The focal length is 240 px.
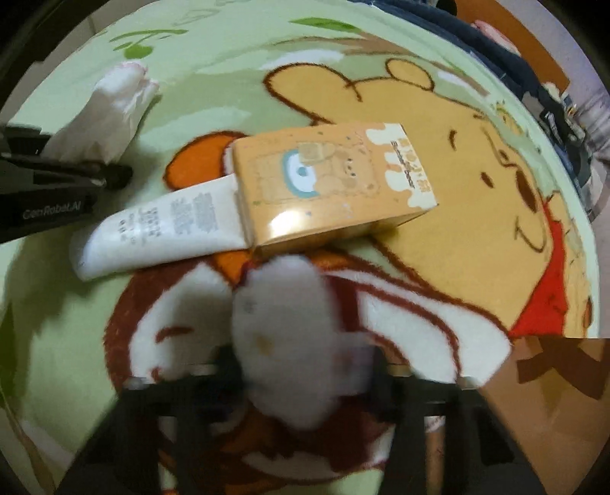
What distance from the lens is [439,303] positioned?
0.394 feet

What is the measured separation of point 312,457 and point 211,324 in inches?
3.62

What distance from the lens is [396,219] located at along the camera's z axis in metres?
0.094

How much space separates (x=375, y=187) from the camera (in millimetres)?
86

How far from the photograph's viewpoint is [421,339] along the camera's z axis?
0.376ft

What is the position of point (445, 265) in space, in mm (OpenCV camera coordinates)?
(90, 1, 126)

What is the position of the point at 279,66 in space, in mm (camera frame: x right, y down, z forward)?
(-18, -174, 152)

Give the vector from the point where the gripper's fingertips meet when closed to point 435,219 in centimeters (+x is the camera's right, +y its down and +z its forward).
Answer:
(8.8, -6.5, 0.4)

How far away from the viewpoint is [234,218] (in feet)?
0.371

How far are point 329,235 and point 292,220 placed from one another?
1.9cm

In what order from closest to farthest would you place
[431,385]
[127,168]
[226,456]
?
[431,385] → [226,456] → [127,168]

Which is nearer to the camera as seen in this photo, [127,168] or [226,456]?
[226,456]

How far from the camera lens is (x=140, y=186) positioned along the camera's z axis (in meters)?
0.115

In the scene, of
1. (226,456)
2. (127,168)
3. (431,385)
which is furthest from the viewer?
(127,168)

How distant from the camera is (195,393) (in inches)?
2.56

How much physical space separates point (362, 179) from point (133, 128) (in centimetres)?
16.7

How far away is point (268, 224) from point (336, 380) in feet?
0.216

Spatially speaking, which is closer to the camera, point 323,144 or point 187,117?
point 323,144

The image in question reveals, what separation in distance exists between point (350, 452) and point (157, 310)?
13.1 centimetres

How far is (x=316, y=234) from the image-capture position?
0.085 metres

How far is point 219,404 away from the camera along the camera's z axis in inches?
2.73

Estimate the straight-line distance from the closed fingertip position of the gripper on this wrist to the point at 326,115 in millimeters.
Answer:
144

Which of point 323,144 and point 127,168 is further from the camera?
point 127,168

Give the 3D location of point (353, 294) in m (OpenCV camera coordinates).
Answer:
(0.027, 0.016, 0.116)

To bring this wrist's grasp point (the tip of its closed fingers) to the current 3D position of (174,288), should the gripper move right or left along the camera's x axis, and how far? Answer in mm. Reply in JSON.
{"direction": "left", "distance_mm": 66}

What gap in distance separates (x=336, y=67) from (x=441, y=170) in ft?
0.446

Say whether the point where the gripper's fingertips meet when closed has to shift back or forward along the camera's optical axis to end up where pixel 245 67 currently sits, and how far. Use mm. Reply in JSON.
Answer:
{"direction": "forward", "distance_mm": 19}
